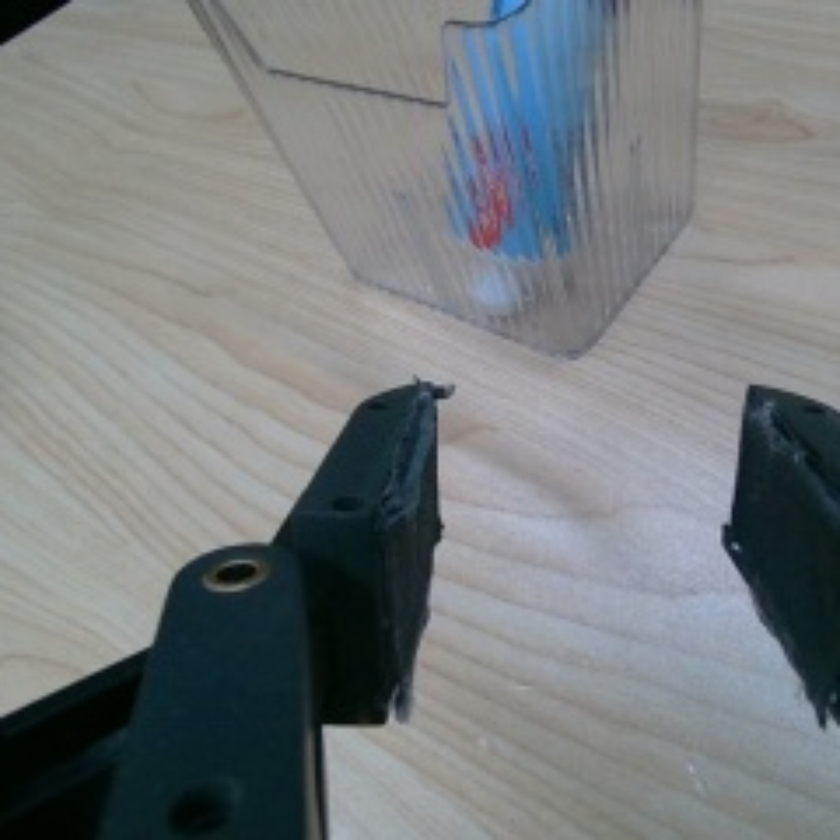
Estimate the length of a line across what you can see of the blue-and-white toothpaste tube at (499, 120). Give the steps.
Real size ≈ 2.8 cm
Edge pixels: (453, 113), (577, 133)
Size in the image = sqrt((577 - 453)^2 + (133 - 113)^2) = 126 px
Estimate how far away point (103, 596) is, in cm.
21.4
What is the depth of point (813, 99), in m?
0.28
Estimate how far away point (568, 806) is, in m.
0.16
